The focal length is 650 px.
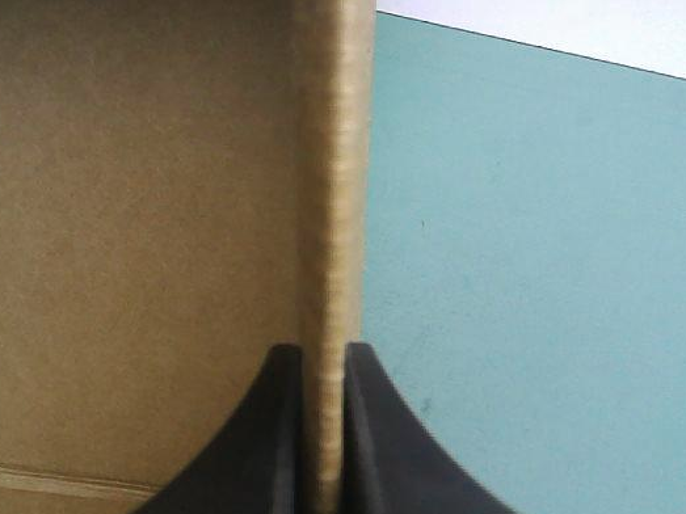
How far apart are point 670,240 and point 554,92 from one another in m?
0.165

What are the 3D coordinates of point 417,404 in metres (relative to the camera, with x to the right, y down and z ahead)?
(0.053, 0.105, 0.472)

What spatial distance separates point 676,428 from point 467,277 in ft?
0.567

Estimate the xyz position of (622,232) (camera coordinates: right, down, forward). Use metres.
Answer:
(0.225, -0.020, 0.536)

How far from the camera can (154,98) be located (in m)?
0.175

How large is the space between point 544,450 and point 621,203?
21.6 cm

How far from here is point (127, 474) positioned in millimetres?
202

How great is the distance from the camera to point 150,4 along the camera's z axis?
0.169 metres

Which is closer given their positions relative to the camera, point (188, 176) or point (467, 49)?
point (188, 176)

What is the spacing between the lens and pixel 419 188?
1.800 ft

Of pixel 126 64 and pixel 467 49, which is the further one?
pixel 467 49

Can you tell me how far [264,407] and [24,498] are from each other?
0.149m

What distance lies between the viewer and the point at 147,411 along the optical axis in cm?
19.6

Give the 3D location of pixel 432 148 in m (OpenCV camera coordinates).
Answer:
(0.078, -0.095, 0.566)

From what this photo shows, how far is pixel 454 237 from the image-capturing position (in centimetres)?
52.9

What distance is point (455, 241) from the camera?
528mm

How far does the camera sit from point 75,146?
0.180 metres

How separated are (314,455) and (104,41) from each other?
0.423 feet

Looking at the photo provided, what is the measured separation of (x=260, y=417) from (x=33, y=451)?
14.3 cm

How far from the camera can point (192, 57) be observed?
17.2 cm

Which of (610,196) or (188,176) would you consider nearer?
(188,176)
